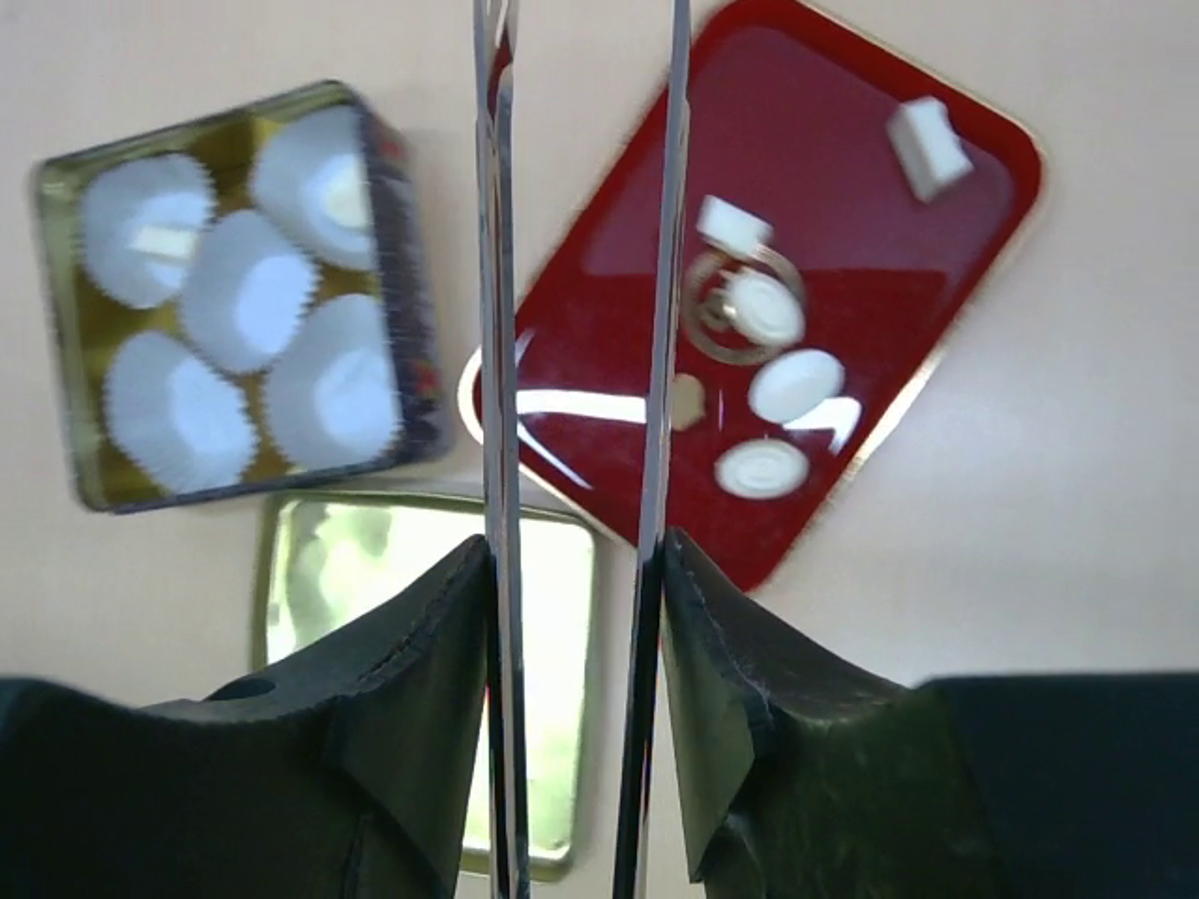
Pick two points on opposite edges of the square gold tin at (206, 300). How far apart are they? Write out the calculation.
Real size ≈ 18.2 cm
Opposite edges: (51, 325), (425, 266)
Size in pixels = sqrt((425 - 51)^2 + (325 - 266)^2) = 379 px
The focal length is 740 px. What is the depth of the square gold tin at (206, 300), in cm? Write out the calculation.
Distance = focal length * real size / size in pixels = 740 * 18.2 / 379 = 35.5 cm
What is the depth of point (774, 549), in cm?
33.0
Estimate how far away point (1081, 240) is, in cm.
31.2
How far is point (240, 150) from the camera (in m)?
0.352
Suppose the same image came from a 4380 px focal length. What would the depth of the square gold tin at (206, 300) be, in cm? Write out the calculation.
Distance = focal length * real size / size in pixels = 4380 * 18.2 / 379 = 210.3 cm
